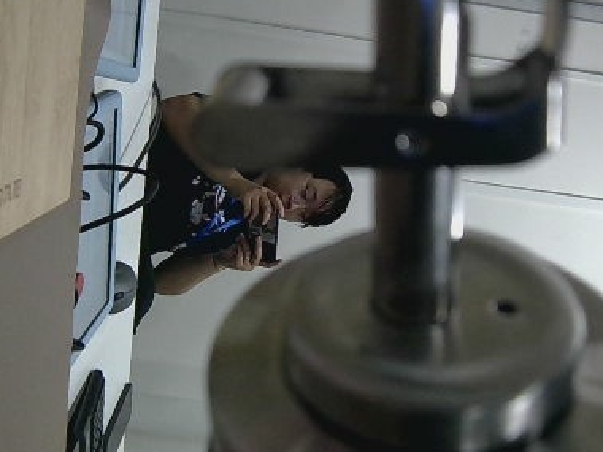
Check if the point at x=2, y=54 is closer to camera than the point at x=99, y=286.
Yes.
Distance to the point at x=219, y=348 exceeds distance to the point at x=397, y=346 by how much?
About 0.027 m.
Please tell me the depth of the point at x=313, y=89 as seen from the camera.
About 0.168 m.
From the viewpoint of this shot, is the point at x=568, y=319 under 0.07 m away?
No.
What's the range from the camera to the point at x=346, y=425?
About 0.146 m.
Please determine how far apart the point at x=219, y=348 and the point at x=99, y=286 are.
About 0.799 m.
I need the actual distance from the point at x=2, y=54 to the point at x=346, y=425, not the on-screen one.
About 0.280 m.
